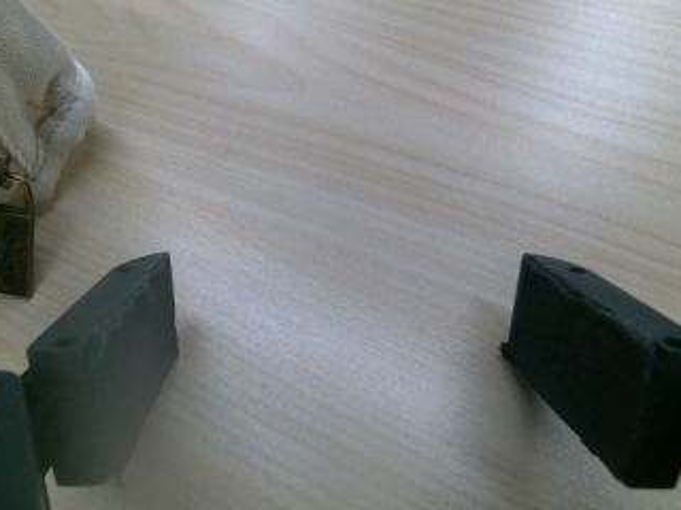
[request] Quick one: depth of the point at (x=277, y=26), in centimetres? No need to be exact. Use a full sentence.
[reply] The depth of the point at (x=277, y=26) is 16cm.
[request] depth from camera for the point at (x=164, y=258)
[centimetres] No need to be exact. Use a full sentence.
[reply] The estimated depth of the point at (x=164, y=258) from the camera is 8cm.
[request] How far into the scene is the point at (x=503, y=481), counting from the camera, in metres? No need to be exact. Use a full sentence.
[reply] From the viewpoint of this photo, the point at (x=503, y=481) is 0.10m away.
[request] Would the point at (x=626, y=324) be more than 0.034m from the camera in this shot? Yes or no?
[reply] Yes
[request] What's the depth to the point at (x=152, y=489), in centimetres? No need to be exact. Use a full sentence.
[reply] Along the camera's viewing axis, the point at (x=152, y=489) is 9cm out.
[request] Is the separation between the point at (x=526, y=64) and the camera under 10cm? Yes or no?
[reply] No
